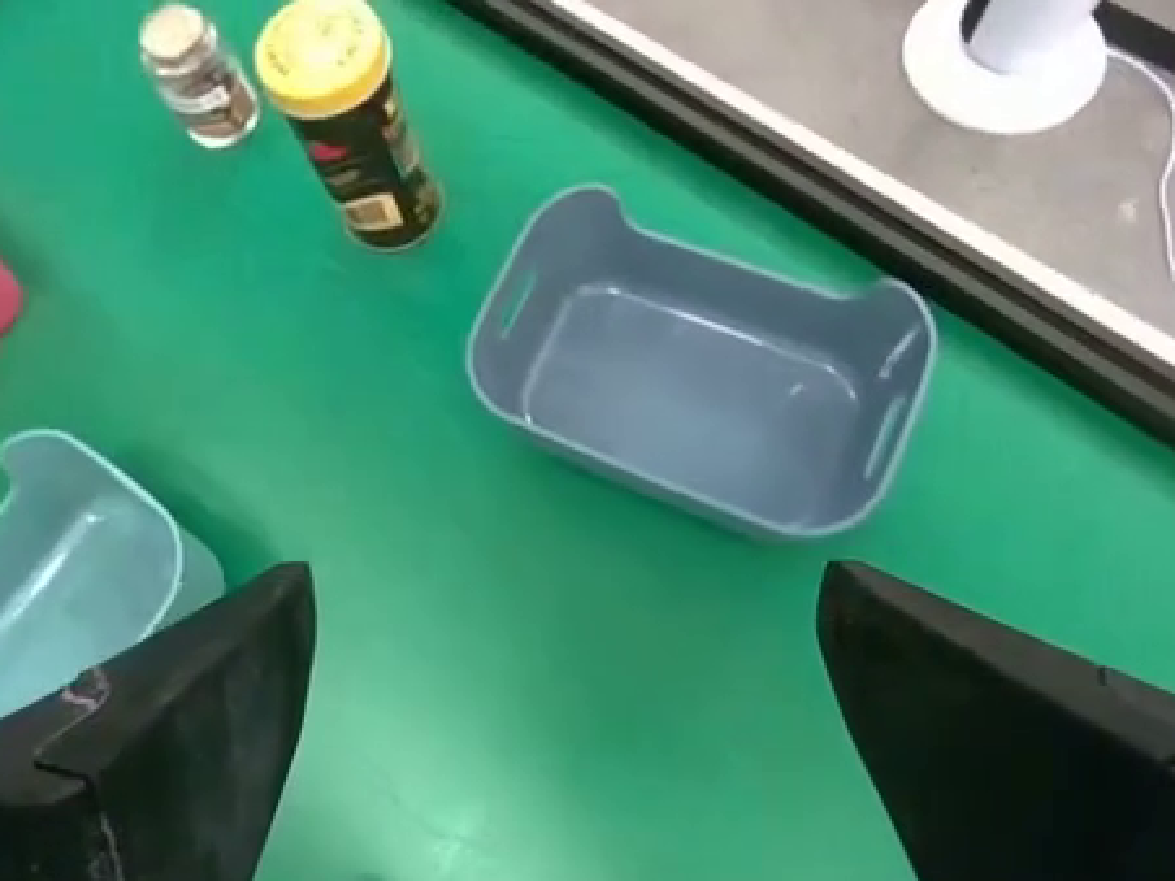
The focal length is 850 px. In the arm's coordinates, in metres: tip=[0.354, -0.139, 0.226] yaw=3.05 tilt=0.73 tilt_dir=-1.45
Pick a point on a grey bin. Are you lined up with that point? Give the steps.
Grey bin: pixel (705, 365)
Going straight down, the gripper lands at: (649, 715)
Gap right in the image ≈ 0.031 m
Gap up in the image ≈ 0.143 m
Image right, in the arm's axes = (cos(yaw), sin(yaw)) = (cos(3.05), sin(3.05)) = (-0.996, 0.091)
Image up, in the arm's axes = (-sin(yaw), cos(yaw)) = (-0.091, -0.996)
Move = gap right * image right + gap up * image up = 0.031 * (-0.996, 0.091) + 0.143 * (-0.091, -0.996) = (-0.044, -0.140) m
New position = tip + move = (0.354, -0.139) + (-0.044, -0.140) = (0.310, -0.279) m
Distance to move = sqrt((-0.044)^2 + (-0.140)^2) = 0.147 m
Lined up (within 0.02 m)? 0.147 >= 0.02, so no
